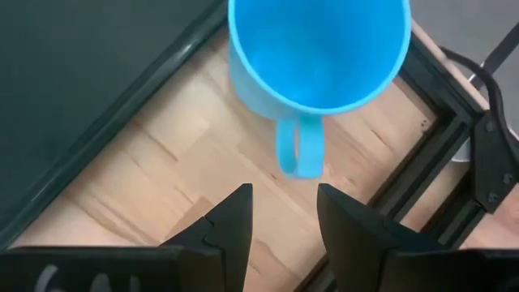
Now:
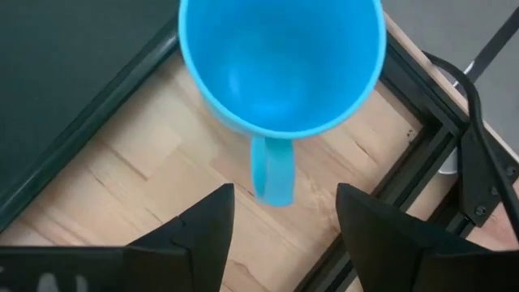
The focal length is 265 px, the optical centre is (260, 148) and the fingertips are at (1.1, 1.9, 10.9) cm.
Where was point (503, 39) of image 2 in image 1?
out of view
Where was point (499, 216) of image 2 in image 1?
[509, 204]
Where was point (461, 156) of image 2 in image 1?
[474, 145]
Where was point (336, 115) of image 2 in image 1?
[360, 97]
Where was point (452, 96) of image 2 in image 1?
[467, 89]
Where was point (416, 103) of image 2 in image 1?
[431, 94]
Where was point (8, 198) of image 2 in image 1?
[53, 175]
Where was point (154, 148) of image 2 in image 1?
[185, 131]
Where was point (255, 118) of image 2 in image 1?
[287, 94]
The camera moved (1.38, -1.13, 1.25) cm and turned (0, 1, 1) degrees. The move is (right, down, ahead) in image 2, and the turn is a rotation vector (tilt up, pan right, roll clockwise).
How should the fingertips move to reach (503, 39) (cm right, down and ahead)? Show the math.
In image 1: out of view, so can't triangulate
Depth by eye ≈ 23.0 cm
Right of the camera ≈ 21.4 cm
Down from the camera ≈ -9.6 cm
From the fingertips = (right, down, depth) - fingertips = (21.4, -9.6, 23.0) - (1.1, 1.9, 10.9) = (20.3, -11.5, 12.1) cm
Between the fingers? no
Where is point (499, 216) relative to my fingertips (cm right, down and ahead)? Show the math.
In image 1: (509, 204)
Lens distortion: small
With the camera's turn undone = (509, 204) rotated by (0, -1, -1) degrees = (501, 199)
Shift in y = 199 - 216 = -17 px
Pixels from centre = 199 - 148 = 51 px
Depth = (focal length * move down - pixels from centre * move ahead) / shift = (265 * (-1.13) - 51 * 1.25) / (-17) = (-299.45 - 63.75) / (-17) = -363.2 / (-17) = 21.4 cm
Right of the camera ≈ 19.5 cm
Down from the camera ≈ 5.6 cm
From the fingertips = (right, down, depth) - fingertips = (19.5, 5.6, 21.4) - (1.1, 1.9, 10.9) = (18.4, 3.7, 10.5) cm
Between the fingers? no
